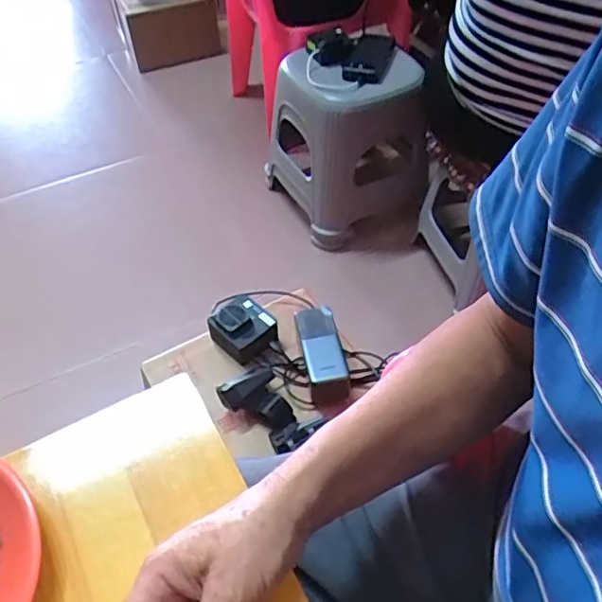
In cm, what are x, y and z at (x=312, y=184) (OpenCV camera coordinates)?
(2.5, -25.0, 123.5)

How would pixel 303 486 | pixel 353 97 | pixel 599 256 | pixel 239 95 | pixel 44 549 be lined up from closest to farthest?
pixel 599 256, pixel 303 486, pixel 44 549, pixel 353 97, pixel 239 95

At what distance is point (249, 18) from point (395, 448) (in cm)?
153.6

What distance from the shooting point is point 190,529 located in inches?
13.22

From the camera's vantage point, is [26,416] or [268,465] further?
[26,416]

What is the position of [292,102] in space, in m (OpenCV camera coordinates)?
(-0.019, -0.426, 1.241)

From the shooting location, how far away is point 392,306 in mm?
1470

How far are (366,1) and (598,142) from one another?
1.198 metres

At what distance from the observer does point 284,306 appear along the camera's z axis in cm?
89.4

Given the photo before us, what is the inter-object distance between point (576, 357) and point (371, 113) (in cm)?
93.3

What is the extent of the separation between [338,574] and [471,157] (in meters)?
0.799

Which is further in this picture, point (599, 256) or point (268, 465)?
point (268, 465)

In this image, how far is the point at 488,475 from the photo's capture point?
49.5cm

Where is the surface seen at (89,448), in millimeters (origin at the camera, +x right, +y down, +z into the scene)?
(-162, 112, 442)

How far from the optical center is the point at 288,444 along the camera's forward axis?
68.1 cm

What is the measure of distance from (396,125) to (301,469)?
98.7 cm

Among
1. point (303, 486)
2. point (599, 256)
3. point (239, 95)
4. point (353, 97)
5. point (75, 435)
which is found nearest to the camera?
point (599, 256)

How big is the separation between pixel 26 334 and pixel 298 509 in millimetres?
1607

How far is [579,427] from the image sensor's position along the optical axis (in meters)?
0.305

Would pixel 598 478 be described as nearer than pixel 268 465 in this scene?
Yes

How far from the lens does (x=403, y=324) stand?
1.506 metres

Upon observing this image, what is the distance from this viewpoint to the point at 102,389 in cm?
123.2

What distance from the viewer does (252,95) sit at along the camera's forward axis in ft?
5.798
